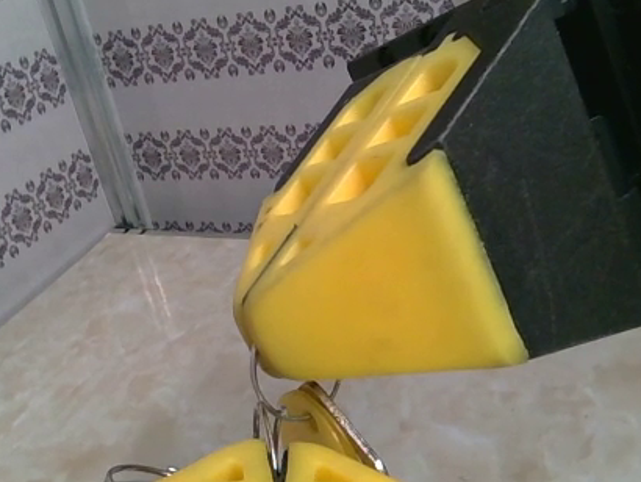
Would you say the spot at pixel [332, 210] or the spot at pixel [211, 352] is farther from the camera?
The spot at pixel [211, 352].

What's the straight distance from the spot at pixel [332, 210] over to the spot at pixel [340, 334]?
1.9 cm.

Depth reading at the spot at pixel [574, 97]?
10.0 cm.

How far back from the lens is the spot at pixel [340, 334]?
9.5 cm.

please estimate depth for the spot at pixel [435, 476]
39.8 cm.

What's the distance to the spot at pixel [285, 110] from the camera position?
72.5 cm.

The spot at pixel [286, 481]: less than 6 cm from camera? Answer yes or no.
No.

